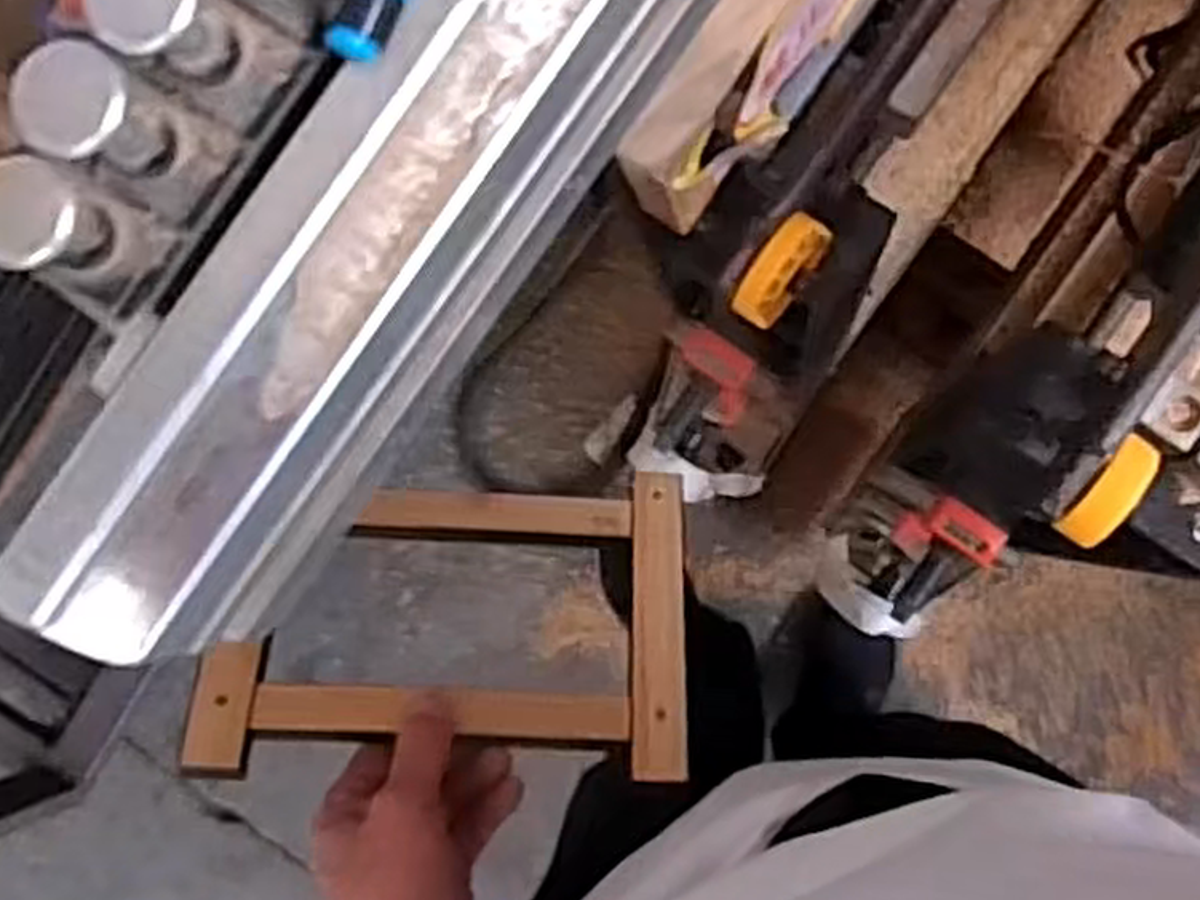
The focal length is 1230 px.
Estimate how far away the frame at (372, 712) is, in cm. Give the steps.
Edges: (196, 668), (686, 665)
Real size ≈ 25.4 cm
Size in pixels = √((686 − 196)² + (668 − 665)²) = 490 px
Depth = focal length × real size / size in pixels = 1230 × 25.4 / 490 = 63.8 cm
